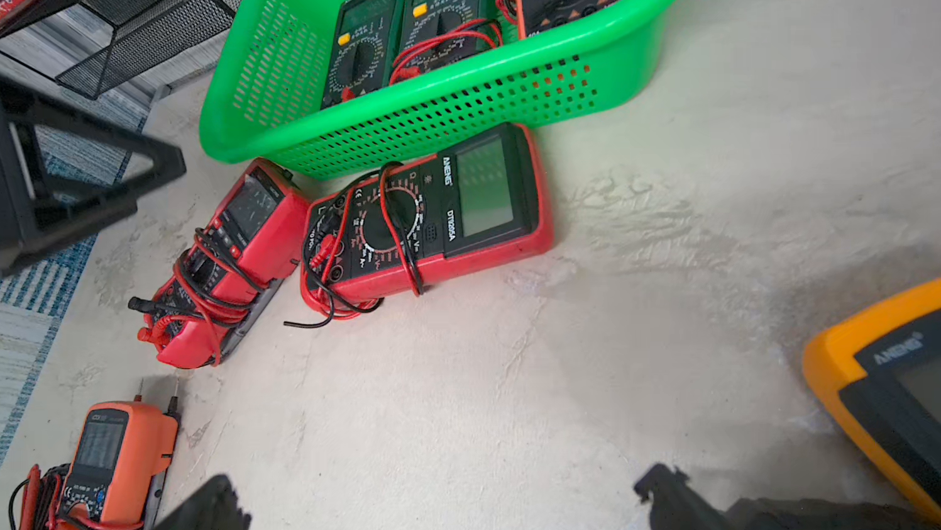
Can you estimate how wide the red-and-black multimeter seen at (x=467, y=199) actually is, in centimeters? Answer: approx. 8.9 centimeters
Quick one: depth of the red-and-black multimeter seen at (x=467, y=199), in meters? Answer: approx. 0.278 meters
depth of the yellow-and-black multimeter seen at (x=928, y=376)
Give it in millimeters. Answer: approx. 147 millimeters
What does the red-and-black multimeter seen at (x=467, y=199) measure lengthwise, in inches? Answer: approx. 7.1 inches
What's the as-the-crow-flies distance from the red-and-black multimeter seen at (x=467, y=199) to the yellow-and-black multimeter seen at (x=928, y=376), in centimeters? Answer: approx. 21.4 centimeters
